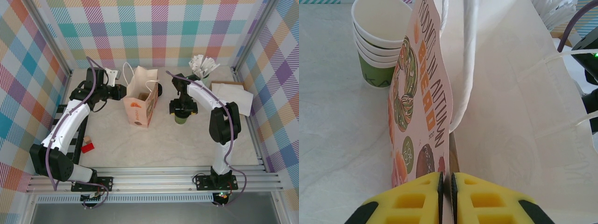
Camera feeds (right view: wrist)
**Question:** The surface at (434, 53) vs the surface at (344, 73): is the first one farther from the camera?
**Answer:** No.

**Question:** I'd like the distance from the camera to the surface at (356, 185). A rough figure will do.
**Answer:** ~297 mm.

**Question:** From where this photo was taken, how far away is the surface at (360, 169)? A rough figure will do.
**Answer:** ~308 mm.

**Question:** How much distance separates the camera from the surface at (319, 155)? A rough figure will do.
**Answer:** ~293 mm.

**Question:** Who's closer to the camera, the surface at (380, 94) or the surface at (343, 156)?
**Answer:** The surface at (343, 156).

